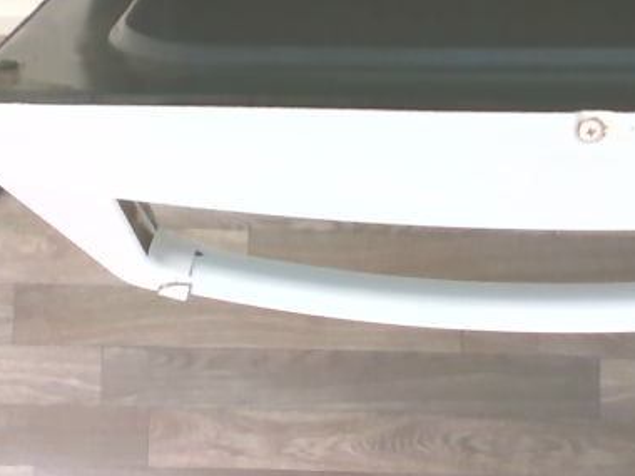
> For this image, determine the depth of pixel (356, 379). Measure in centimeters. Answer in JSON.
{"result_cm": 103.8}
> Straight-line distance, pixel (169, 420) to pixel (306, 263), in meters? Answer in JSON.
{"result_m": 0.214}
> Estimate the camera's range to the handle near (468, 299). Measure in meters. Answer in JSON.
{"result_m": 0.424}
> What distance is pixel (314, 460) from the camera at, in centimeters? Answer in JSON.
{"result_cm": 103.6}
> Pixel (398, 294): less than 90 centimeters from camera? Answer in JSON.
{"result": true}
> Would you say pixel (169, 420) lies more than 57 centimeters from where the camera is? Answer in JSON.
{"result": true}
